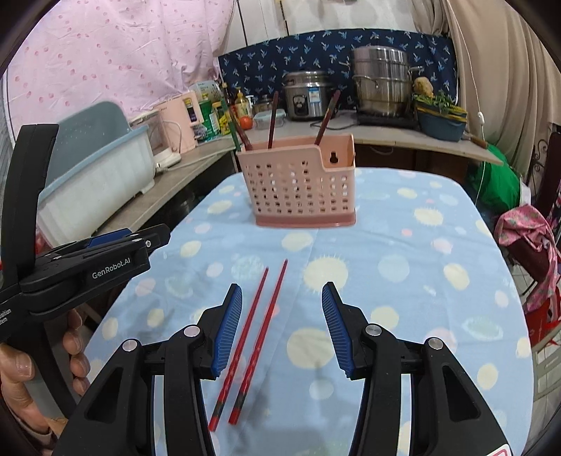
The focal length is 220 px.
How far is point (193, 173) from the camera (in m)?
0.558
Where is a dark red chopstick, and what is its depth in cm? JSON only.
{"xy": [244, 388], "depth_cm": 19.0}
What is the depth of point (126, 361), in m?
0.051
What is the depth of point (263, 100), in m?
1.102
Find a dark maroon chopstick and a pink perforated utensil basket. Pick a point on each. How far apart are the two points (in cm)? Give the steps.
Dark maroon chopstick: pixel (318, 136), depth: about 32.6 cm
Pink perforated utensil basket: pixel (297, 187), depth: about 34.2 cm
Gap across the image: about 9.1 cm
Depth gap = 34.2 - 32.6 = 1.6 cm
Straight-line distance = sqrt(gap across the image^2 + depth gap^2) = sqrt(9.1^2 + 1.6^2) = 9.2 cm
